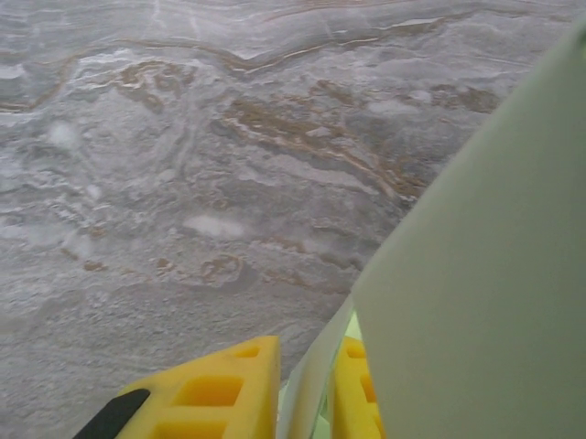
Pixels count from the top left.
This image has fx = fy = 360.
Between pixel [319, 107] and pixel [85, 317], which is further from where the shot was taken? Reply in plain English. -> Out of pixel [85, 317] and pixel [319, 107], the one further from the camera is pixel [319, 107].
What's nearer the camera in this picture, pixel [18, 96] or pixel [320, 33]? Reply in plain English. -> Of pixel [18, 96] and pixel [320, 33], the one in front from the camera's view is pixel [18, 96].
Which one is farther, camera-wise: pixel [460, 121] or pixel [293, 244]? Reply in plain English. -> Comparing how far pixel [460, 121] and pixel [293, 244] are from the camera, the farther is pixel [460, 121].
Can you tell how far pixel [209, 260] is from the camera? I need it in metres. Reply in plain English. -> Along the camera's viewing axis, pixel [209, 260] is 0.19 metres out.
how far is pixel [460, 121] from pixel [209, 260] in real life
I need it in metres. Reply in plain English. -> Straight-line distance, pixel [209, 260] to pixel [460, 121]: 0.21 metres.
